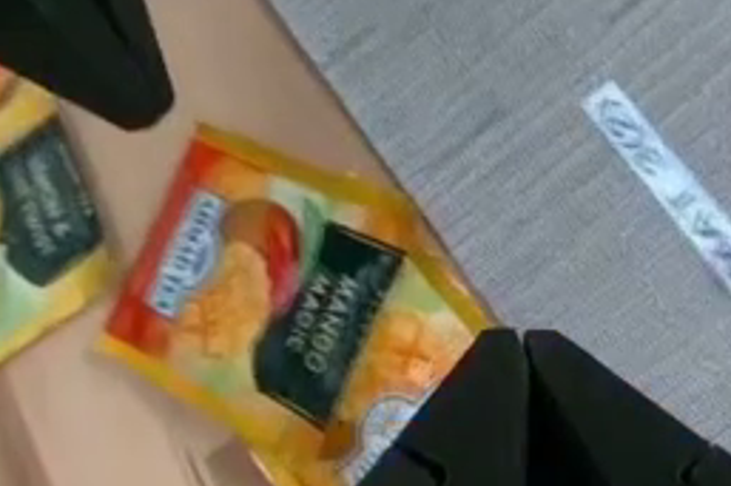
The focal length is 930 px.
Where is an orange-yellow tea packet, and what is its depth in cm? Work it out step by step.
Pixel: (288, 319)
Edge pixels: (208, 413), (371, 184)
Span in the image = √((371 - 208)² + (413 - 184)²) = 281 px
Real span ≈ 6.8 cm
Distance = focal length × real span / span in the image = 930 × 6.8 / 281 = 22.5 cm
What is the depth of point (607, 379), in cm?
9.0
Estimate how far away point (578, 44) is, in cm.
21.5
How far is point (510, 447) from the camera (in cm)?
7.4
